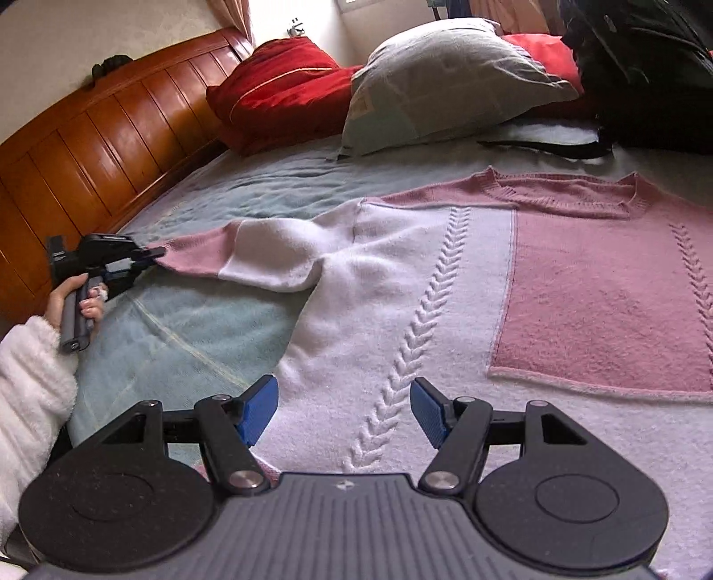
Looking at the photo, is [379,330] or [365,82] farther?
[365,82]

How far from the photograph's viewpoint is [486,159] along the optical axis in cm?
41.3

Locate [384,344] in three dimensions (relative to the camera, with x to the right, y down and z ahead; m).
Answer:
(0.027, 0.026, 0.232)

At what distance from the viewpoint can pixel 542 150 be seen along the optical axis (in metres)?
0.382

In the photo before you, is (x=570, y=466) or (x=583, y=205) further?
(x=583, y=205)

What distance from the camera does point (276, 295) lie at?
32.3 centimetres

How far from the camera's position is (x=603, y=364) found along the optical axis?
0.511 feet

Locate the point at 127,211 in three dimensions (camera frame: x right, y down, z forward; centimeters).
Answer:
(-74.4, -32.4, 92.1)

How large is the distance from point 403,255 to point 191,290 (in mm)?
270

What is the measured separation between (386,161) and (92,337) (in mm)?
513

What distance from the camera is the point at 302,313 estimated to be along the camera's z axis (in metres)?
0.275

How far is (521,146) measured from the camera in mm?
405

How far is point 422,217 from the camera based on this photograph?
1.093 feet

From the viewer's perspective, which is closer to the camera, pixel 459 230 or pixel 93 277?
pixel 459 230

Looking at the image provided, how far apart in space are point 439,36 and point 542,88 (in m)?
0.283

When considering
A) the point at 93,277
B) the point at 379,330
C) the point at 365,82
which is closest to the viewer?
the point at 379,330

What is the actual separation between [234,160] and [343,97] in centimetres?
45.4

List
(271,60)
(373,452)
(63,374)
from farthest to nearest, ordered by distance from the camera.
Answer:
1. (271,60)
2. (63,374)
3. (373,452)

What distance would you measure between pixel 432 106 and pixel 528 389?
50.4cm

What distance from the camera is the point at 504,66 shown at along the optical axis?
16.03 inches

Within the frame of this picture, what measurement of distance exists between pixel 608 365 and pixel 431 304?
0.136m

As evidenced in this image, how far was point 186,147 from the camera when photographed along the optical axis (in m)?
1.064

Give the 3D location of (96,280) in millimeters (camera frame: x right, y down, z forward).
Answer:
(-335, -36, 352)
